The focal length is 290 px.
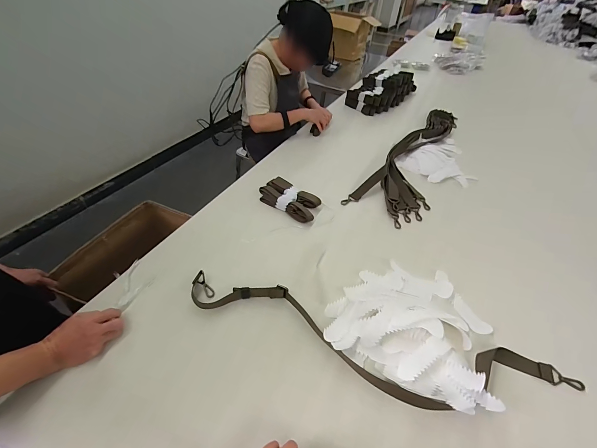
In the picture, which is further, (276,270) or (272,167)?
(272,167)

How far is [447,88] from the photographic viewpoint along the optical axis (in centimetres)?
209.8

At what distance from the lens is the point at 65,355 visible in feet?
1.714

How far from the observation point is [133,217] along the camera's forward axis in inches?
40.52

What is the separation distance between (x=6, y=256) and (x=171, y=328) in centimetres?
178.2

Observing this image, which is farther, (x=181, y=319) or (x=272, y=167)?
(x=272, y=167)

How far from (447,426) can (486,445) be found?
0.213 ft

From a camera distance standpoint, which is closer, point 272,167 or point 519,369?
point 519,369

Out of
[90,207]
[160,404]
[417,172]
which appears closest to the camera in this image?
[160,404]

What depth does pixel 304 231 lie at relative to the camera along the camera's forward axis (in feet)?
2.798

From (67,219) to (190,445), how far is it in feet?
6.909

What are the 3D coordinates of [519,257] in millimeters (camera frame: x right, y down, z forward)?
(679, 104, 888)

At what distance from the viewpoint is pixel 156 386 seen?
0.539m

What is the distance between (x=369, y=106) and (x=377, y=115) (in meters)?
0.072

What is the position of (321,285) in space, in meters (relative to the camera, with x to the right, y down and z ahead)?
(0.057, 0.156, 0.726)

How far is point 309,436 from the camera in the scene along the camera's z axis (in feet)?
1.573

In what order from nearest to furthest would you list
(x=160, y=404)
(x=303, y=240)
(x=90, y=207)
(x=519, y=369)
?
1. (x=160, y=404)
2. (x=519, y=369)
3. (x=303, y=240)
4. (x=90, y=207)

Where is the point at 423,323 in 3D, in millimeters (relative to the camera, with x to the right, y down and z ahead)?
(269, 214, 620)

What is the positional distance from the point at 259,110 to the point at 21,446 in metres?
1.145

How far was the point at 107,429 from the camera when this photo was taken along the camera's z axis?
1.624 ft

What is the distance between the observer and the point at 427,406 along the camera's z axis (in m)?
0.517

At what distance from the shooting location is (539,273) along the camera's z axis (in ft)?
2.767

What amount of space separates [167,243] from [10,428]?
43.0 centimetres
